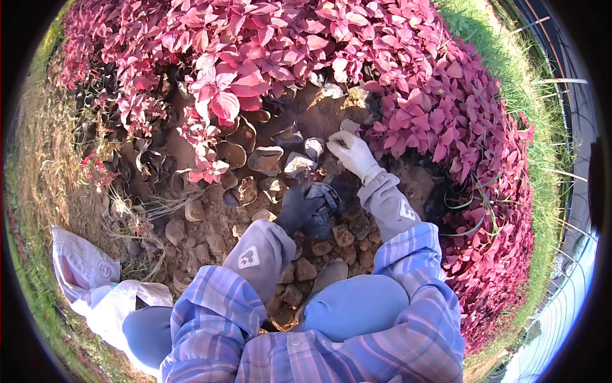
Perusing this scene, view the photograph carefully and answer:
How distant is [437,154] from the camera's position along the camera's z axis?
37.5cm

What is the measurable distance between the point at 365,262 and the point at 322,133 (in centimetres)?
41.0

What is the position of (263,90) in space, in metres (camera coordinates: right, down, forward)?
(-0.069, -0.162, 0.298)

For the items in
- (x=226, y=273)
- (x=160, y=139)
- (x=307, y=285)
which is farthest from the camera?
(x=307, y=285)

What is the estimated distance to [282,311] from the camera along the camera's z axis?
521mm

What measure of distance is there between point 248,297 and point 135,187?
494 mm

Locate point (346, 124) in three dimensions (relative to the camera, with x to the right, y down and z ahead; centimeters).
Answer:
(12.4, -17.8, 53.7)

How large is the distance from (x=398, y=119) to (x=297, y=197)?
10.28 inches

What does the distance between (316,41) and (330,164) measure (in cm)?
31.0

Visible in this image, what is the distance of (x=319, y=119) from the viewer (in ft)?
1.788

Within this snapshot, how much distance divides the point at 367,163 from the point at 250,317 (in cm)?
35.5

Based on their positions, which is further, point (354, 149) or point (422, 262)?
point (354, 149)

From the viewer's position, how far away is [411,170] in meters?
0.625

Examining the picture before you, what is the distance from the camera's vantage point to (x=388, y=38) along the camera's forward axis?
315 mm

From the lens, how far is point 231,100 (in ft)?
0.923

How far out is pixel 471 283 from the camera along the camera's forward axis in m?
0.416

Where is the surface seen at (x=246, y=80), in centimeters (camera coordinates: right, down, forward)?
(-9.6, -17.7, 28.2)

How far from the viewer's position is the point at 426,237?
0.995 feet

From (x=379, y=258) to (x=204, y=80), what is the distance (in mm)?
457

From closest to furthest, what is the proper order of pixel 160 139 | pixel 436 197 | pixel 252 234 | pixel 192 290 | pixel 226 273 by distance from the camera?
pixel 192 290
pixel 226 273
pixel 252 234
pixel 160 139
pixel 436 197

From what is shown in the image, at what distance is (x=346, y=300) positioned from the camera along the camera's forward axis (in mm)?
212

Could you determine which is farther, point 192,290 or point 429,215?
point 429,215
